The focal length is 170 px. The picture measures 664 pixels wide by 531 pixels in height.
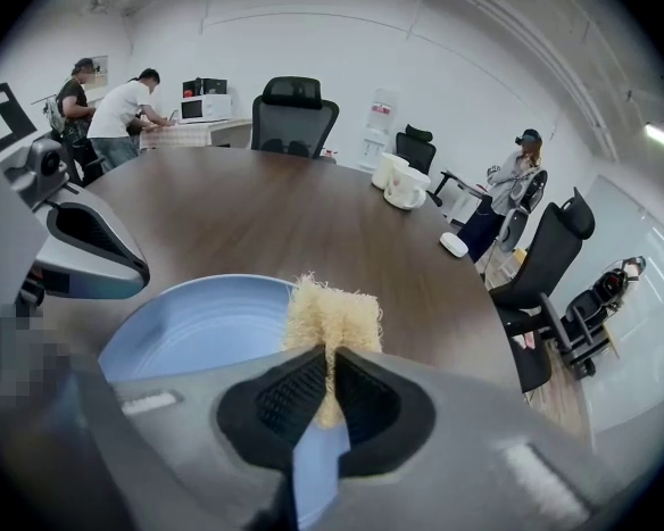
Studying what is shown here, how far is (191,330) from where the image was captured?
5.06 inches

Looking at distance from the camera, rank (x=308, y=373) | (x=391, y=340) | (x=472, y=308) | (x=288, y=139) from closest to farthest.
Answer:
(x=308, y=373), (x=391, y=340), (x=472, y=308), (x=288, y=139)

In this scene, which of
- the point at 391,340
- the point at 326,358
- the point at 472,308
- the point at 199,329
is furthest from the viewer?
the point at 472,308

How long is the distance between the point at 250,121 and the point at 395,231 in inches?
101.26

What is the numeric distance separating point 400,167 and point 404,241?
0.21 meters

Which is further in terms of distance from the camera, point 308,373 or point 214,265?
point 214,265

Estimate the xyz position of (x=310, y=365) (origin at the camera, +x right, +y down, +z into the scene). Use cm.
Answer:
(-1.1, 5.5, 8.6)

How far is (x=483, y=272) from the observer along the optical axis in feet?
6.09

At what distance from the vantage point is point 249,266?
20.1 centimetres

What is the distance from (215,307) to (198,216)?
0.19 meters

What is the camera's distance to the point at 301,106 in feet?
2.62

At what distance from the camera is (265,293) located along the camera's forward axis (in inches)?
6.17

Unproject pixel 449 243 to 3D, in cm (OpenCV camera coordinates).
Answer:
(24.8, -4.4, 32.5)

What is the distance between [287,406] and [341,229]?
26.4 centimetres

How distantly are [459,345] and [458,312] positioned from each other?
0.06m

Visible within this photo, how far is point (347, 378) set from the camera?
0.09 m

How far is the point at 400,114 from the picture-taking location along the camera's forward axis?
1.70 m

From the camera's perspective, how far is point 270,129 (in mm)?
891

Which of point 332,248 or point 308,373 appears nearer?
point 308,373

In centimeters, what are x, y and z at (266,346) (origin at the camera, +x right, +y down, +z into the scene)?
(-5.8, 7.3, 14.2)

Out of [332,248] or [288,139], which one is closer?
[332,248]

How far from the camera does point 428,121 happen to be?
1.70 meters

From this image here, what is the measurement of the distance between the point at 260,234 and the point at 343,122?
7.631 feet
